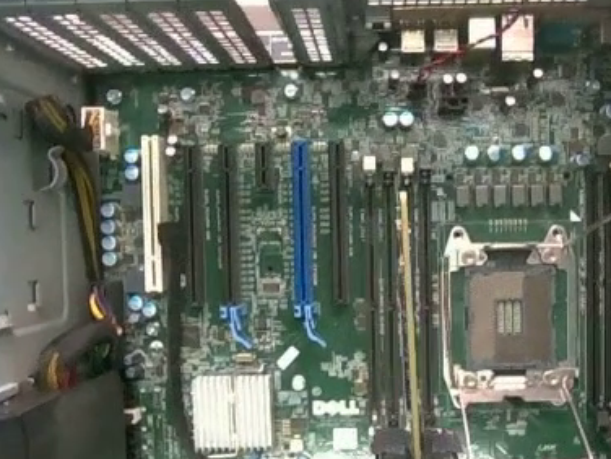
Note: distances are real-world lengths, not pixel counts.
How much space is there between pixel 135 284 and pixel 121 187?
0.181ft

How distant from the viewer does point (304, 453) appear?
14.36 inches

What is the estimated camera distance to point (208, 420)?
0.36 metres

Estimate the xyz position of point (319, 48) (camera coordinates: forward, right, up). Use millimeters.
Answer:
(330, 8, 92)

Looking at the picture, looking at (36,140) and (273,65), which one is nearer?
(36,140)

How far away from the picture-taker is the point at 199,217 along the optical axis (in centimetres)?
37.1

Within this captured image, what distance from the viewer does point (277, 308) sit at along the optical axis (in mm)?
369

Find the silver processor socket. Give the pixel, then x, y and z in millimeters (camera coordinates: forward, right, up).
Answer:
(511, 314), at (351, 117, -48)

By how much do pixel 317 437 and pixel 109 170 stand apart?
19.3 cm

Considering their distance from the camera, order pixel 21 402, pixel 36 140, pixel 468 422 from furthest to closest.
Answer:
pixel 468 422 → pixel 36 140 → pixel 21 402

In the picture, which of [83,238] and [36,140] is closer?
[36,140]

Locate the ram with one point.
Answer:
(408,327)

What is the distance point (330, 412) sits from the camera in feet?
1.19

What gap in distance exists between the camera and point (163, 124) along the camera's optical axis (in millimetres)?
377

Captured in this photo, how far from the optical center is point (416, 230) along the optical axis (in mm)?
360

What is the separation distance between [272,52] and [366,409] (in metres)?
0.20

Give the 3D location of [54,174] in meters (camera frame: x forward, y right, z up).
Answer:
(0.335, -0.123, 0.027)

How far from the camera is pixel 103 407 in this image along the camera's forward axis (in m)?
0.33

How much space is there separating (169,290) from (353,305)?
0.334ft
